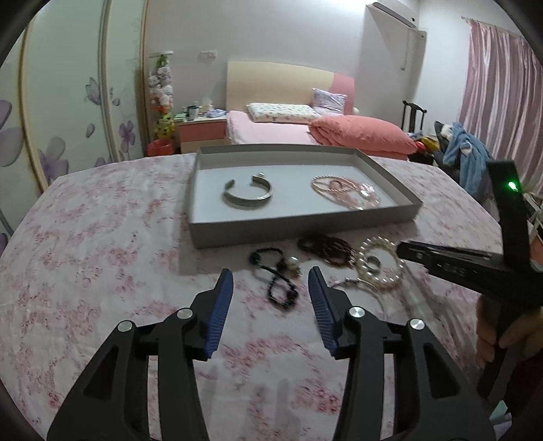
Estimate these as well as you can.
- Please tell me the depth of the spot at pixel x=388, y=150 as seen from the camera. [metres] Number only.
= 1.2
- Estimate the camera's range to the spot at pixel x=167, y=110. [metres] Number only.
= 1.6
- What depth would a depth sensor at the camera report for the spot at pixel x=221, y=139? [metres] Number only.
= 1.8
- Which is further off, the spot at pixel x=198, y=271 or the spot at pixel x=382, y=77?
= spot at pixel x=382, y=77
